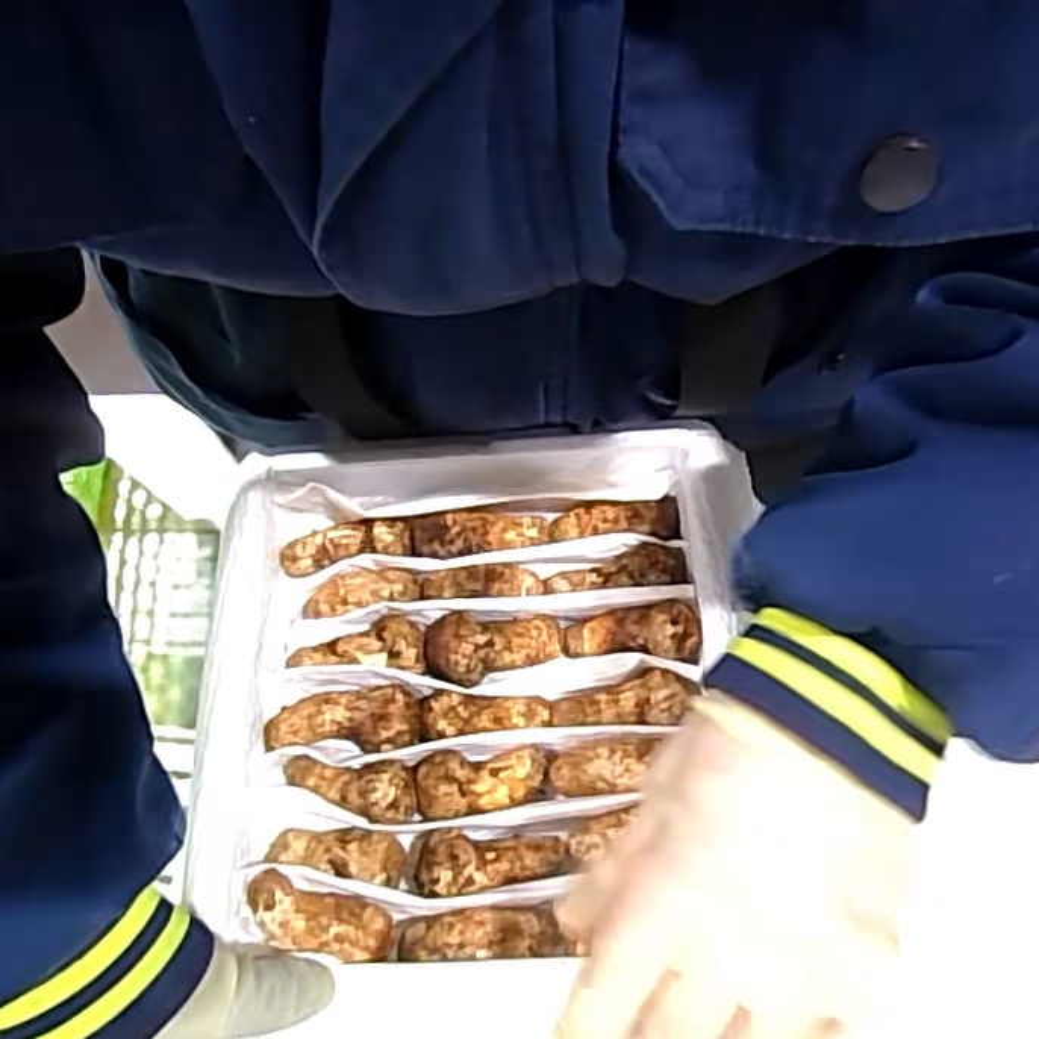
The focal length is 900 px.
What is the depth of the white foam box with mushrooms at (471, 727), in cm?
39.0
